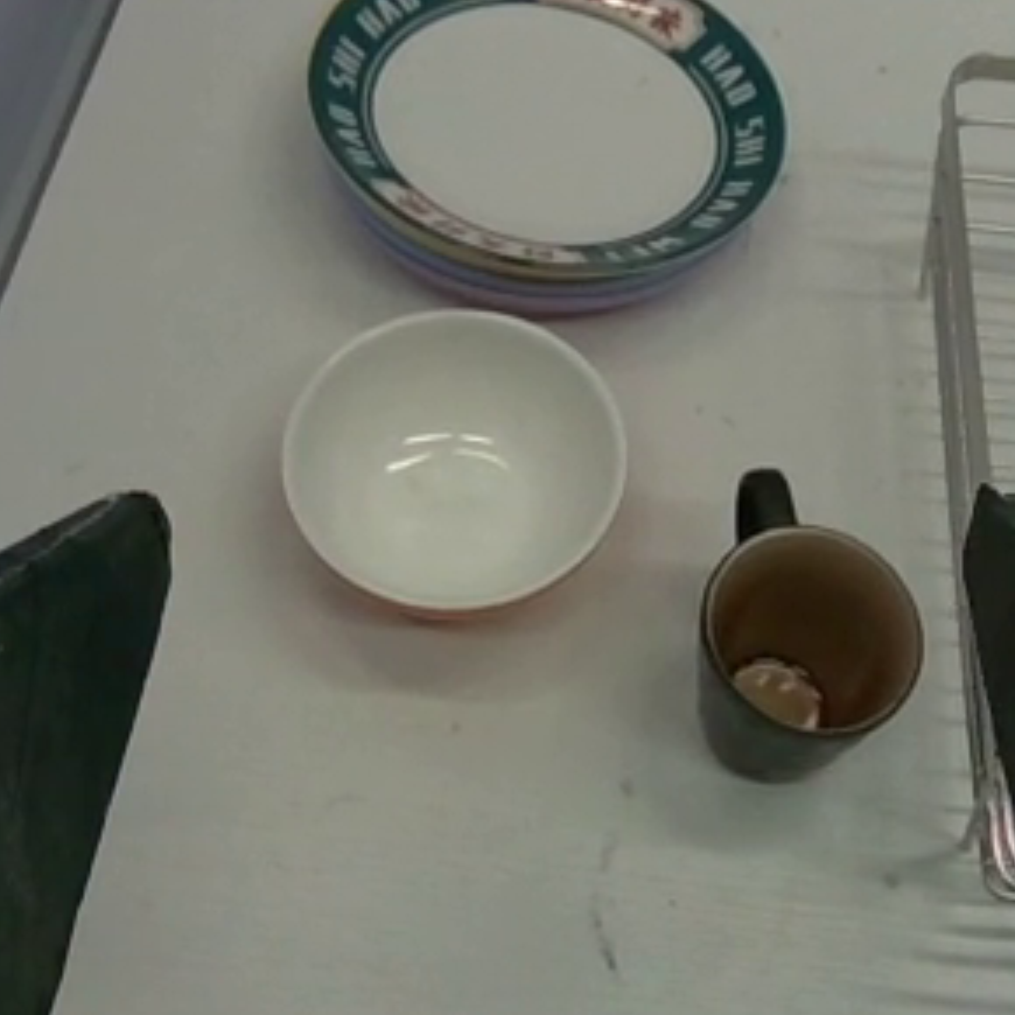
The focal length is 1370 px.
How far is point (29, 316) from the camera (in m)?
0.545
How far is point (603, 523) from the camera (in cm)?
45.9
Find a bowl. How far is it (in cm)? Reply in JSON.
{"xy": [453, 456], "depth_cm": 50.6}
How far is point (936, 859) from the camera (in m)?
0.459
